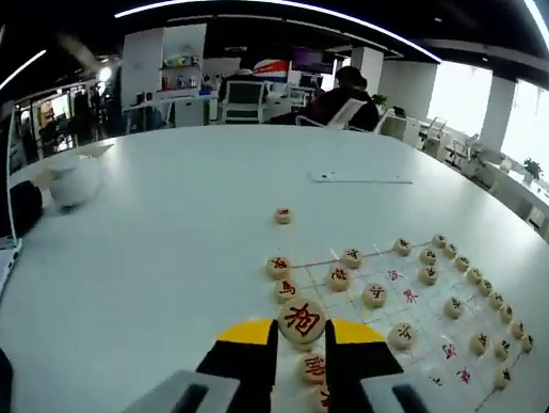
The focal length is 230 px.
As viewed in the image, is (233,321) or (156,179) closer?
(233,321)

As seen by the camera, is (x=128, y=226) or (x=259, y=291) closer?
(x=259, y=291)

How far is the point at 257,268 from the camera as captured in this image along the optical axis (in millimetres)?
252

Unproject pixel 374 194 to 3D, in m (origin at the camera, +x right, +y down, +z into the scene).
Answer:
(0.209, -0.026, 0.438)

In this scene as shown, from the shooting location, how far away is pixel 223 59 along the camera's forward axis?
479.8cm

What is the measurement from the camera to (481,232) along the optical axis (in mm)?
338

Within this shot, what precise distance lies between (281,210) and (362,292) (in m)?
0.172

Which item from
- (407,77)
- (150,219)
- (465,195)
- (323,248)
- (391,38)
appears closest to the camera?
(323,248)

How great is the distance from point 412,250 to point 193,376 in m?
0.330

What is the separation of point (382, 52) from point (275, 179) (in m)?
6.210

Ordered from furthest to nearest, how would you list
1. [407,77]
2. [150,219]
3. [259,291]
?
[407,77]
[150,219]
[259,291]

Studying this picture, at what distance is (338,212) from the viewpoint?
0.366 metres

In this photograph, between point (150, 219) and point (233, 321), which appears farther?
point (150, 219)

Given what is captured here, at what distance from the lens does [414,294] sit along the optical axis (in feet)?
0.712

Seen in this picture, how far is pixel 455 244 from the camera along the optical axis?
0.980 ft

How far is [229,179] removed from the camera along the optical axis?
1.471 feet

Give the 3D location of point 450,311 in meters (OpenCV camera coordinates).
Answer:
(0.201, 0.120, 0.178)

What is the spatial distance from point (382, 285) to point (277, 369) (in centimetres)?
15.6

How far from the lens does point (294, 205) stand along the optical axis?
14.88 inches

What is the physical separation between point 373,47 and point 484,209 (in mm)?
5884

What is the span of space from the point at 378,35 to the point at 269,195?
5.443 meters

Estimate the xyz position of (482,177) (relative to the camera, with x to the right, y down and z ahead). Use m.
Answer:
(3.777, -0.595, 2.768)

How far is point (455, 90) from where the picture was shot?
10.133 ft
